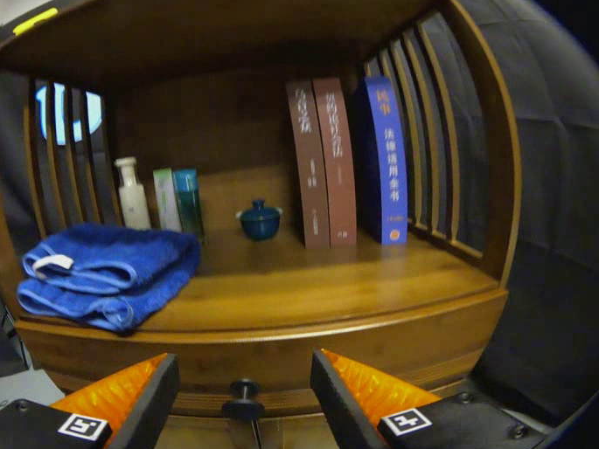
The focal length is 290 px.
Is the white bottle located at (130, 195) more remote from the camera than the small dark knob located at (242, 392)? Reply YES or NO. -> YES
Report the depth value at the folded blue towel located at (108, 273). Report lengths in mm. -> Approx. 218 millimeters
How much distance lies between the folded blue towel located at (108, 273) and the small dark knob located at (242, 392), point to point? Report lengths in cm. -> Approx. 17.6 centimeters
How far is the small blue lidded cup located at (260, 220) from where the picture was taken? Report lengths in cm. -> Approx. 42.7 centimeters
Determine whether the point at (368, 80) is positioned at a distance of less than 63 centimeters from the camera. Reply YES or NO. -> YES
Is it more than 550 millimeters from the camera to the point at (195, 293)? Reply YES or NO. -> NO
